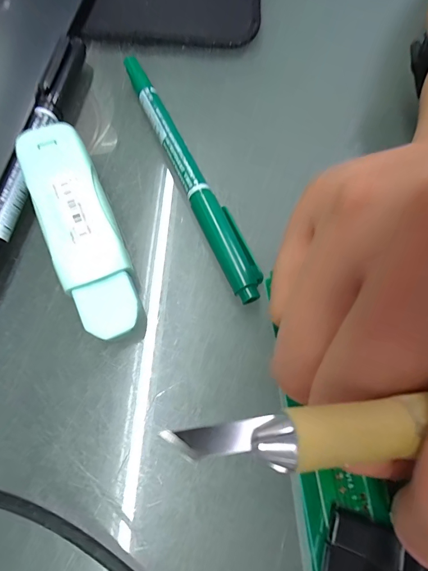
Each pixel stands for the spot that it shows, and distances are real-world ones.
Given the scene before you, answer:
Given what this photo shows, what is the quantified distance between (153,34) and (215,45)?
0.035 meters

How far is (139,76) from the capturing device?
155 mm

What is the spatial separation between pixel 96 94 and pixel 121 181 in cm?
6.6

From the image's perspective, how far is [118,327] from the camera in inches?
4.12

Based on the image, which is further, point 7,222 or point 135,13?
point 135,13

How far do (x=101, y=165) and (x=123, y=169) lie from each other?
0.011 metres

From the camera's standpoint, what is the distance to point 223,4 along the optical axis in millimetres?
201

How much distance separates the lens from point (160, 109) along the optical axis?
0.145 m

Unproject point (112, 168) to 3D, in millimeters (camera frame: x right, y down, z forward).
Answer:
(-46, -54, 143)

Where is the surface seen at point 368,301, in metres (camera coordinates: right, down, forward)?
(0.030, 0.003, 0.061)

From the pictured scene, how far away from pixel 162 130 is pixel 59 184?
0.176ft

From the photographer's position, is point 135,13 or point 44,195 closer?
point 44,195

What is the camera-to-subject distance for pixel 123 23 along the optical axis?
17.7 cm

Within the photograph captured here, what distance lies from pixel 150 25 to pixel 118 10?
2.4 cm

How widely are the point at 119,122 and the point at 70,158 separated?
2.05 inches

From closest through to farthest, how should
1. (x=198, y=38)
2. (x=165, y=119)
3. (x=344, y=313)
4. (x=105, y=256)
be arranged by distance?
(x=344, y=313)
(x=105, y=256)
(x=165, y=119)
(x=198, y=38)

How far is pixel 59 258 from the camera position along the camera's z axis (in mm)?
107

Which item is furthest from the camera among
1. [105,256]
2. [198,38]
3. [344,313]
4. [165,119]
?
[198,38]

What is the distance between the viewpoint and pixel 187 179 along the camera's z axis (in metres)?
0.130

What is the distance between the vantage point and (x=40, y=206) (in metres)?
0.111

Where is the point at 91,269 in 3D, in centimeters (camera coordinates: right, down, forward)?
(-4.2, -0.5, 10.7)

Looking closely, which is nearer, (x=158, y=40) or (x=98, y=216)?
(x=98, y=216)

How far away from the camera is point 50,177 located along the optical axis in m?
0.114
